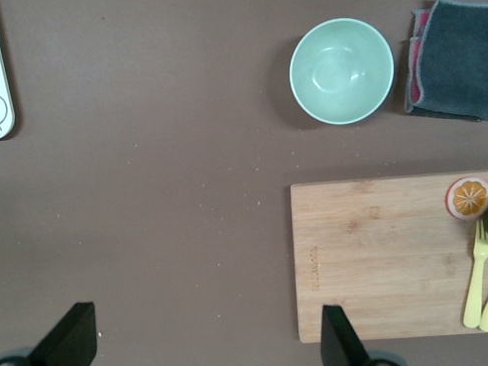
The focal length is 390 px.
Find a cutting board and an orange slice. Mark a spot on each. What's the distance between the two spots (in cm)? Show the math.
Cutting board: at (381, 251), depth ≈ 52.5 cm
Orange slice: at (469, 192), depth ≈ 49.8 cm
Gap across the image ≈ 13.4 cm
Depth gap = 52.5 - 49.8 = 2.7 cm
Distance = sqrt(gap across the image^2 + depth gap^2) = sqrt(13.4^2 + 2.7^2) = 13.7 cm
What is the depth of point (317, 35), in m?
0.45
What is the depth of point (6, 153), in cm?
53.6
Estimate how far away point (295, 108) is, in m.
0.50
